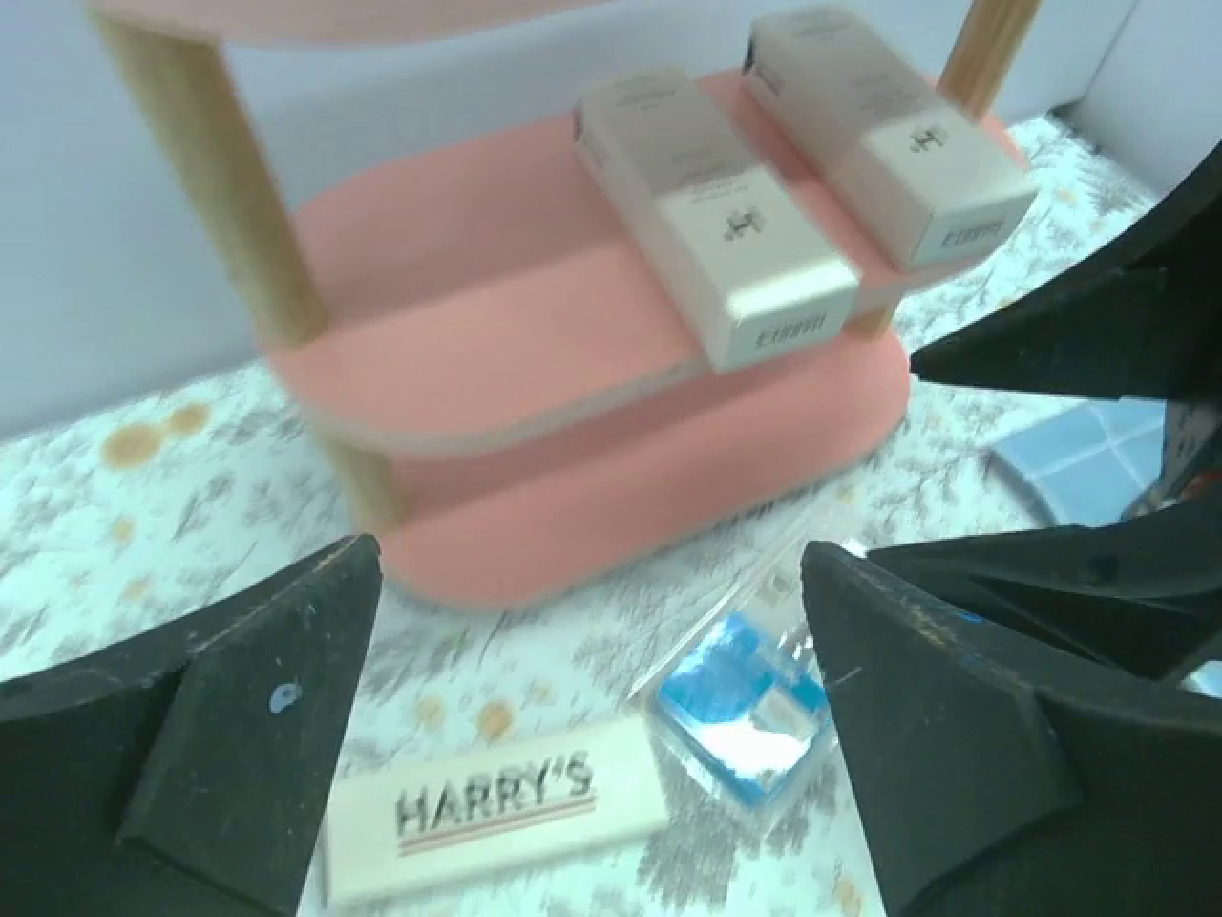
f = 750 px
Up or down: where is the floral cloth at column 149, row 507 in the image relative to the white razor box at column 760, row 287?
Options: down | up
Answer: down
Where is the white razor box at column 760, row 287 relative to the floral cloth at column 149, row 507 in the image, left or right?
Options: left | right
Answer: right
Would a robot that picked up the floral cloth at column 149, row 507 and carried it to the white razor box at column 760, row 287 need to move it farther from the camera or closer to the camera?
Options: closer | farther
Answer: closer
